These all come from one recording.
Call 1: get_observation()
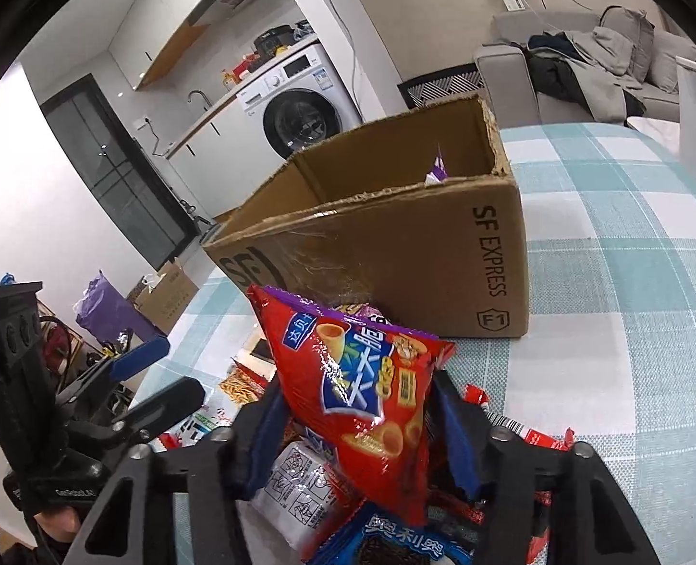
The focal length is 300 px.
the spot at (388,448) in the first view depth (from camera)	0.082 metres
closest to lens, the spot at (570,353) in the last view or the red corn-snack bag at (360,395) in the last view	The red corn-snack bag at (360,395) in the last view
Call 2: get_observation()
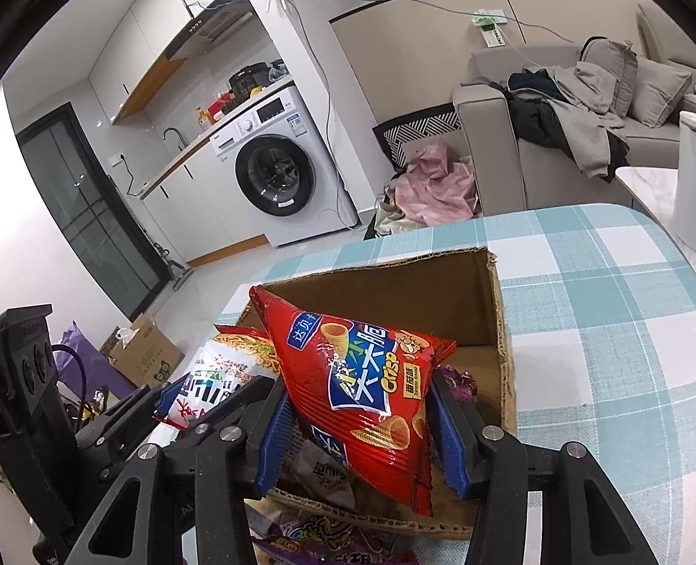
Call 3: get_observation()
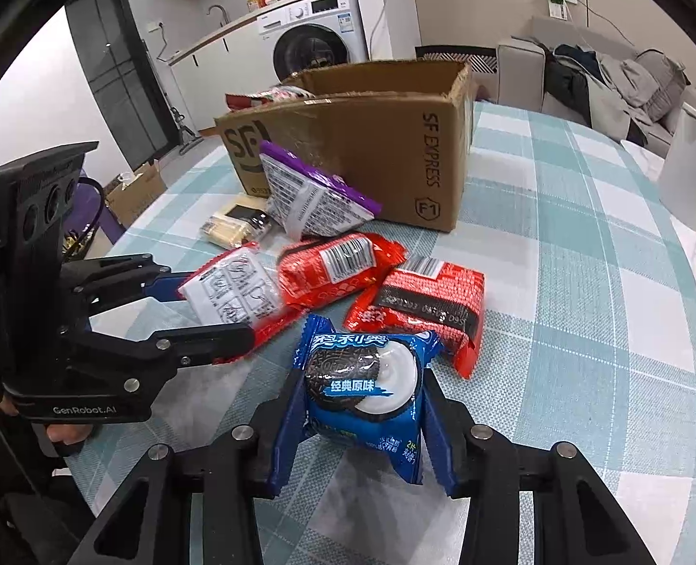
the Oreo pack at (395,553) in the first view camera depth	0.087 metres
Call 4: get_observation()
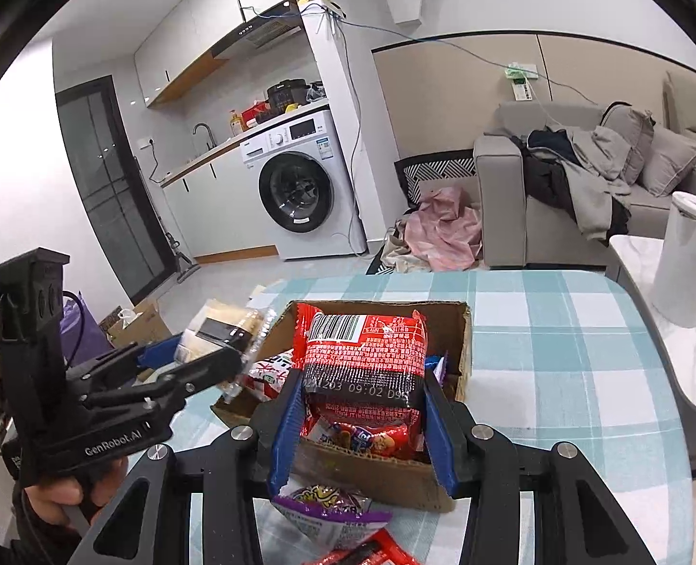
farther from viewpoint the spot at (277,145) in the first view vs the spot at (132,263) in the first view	The spot at (277,145) in the first view
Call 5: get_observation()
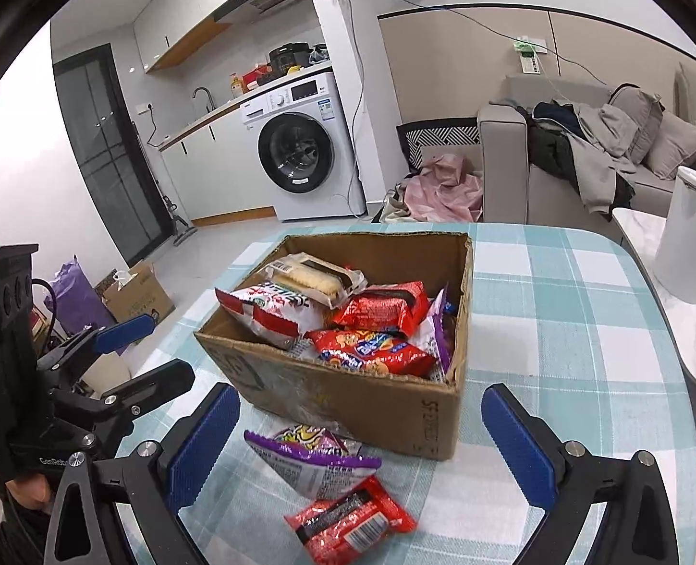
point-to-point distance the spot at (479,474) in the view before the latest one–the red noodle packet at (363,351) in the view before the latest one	0.065 metres
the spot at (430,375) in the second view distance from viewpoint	0.102 metres
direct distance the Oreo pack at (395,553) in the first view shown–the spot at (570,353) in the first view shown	0.150 metres
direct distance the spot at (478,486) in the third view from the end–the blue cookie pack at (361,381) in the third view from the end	0.059 metres
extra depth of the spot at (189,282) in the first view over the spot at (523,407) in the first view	1.479 metres
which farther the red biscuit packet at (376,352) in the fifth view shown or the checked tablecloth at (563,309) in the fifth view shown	The checked tablecloth
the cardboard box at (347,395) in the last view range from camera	0.177 metres
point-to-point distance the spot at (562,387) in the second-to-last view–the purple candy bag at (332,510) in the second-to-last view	0.281 metres
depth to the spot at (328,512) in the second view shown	0.096 metres
